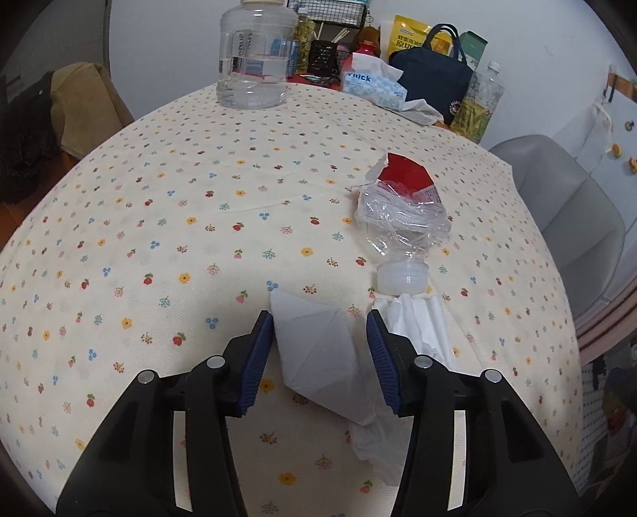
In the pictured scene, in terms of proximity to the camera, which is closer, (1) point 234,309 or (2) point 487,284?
(1) point 234,309

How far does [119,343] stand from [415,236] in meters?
0.194

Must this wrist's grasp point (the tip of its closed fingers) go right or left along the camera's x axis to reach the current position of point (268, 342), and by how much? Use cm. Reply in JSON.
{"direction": "left", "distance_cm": 2.3}

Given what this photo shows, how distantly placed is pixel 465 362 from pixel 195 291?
17.5 cm

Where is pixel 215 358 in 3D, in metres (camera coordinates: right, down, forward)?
(-0.037, 0.038, 0.077)

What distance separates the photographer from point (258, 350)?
89 millimetres

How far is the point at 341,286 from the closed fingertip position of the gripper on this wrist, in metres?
0.028

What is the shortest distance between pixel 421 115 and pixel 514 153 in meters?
0.272

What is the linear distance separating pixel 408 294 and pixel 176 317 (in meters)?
0.136

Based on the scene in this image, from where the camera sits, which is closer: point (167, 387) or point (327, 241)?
point (167, 387)

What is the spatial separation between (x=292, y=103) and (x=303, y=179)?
0.229 metres

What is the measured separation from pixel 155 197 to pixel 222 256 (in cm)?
9.5

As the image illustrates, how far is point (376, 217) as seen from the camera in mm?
152

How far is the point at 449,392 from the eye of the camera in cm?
5.9

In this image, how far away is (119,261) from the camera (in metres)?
0.127

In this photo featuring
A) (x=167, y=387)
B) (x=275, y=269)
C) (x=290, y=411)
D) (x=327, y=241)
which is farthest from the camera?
(x=327, y=241)

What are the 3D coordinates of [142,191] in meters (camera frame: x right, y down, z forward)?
(-0.156, -0.056, 0.172)

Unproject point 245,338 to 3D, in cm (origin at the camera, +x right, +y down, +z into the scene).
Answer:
(-3.0, 3.4, 9.3)

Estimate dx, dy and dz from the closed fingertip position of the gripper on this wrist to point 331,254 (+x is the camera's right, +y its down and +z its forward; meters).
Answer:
(0.009, -0.035, 0.034)

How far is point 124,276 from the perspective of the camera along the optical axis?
0.403ft

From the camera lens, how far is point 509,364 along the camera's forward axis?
12.8cm

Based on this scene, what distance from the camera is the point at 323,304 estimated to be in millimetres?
140

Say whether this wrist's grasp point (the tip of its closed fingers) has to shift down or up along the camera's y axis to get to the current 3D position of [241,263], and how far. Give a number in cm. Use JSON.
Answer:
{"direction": "up", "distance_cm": 2.9}

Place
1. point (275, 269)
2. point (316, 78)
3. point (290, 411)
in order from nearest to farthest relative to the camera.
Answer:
point (290, 411) → point (275, 269) → point (316, 78)

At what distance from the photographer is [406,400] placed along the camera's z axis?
0.061m

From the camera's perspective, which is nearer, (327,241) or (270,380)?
(270,380)

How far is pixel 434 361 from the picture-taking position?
0.076 metres
